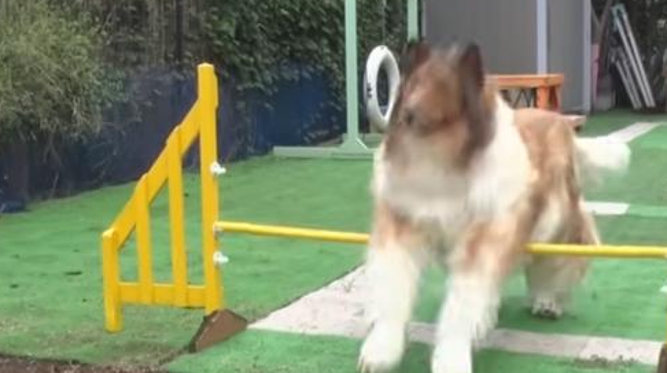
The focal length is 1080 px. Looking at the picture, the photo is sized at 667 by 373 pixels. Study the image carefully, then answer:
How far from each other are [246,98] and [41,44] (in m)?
3.21

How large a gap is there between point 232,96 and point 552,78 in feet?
12.4

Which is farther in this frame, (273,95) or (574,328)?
(273,95)

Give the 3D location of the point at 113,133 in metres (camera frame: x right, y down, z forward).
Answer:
(-1.94, -0.47, 9.64)

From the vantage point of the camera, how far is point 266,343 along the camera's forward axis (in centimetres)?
483

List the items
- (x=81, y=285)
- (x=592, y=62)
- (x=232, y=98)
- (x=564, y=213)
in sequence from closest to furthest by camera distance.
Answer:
(x=564, y=213)
(x=81, y=285)
(x=232, y=98)
(x=592, y=62)

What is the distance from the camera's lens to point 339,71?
13411 millimetres

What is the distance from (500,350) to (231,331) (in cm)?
121

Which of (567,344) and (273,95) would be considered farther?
(273,95)

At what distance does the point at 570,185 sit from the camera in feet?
16.3

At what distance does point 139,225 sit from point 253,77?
22.3 ft

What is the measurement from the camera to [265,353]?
4693 mm

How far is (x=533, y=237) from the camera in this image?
455 cm

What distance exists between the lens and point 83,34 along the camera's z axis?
9284 mm

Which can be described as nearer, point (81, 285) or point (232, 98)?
point (81, 285)

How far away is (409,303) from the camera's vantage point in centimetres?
424

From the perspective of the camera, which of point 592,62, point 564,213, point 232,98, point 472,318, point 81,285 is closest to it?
point 472,318

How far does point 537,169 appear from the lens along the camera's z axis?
15.1 ft

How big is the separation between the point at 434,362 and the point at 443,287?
1266 millimetres

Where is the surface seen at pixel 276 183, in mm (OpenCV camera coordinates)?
(-520, -32, 9969)

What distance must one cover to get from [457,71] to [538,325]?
1.55 metres

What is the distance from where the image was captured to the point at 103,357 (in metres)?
4.72

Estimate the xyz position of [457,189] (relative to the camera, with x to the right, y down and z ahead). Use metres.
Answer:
(0.48, 0.01, 4.16)
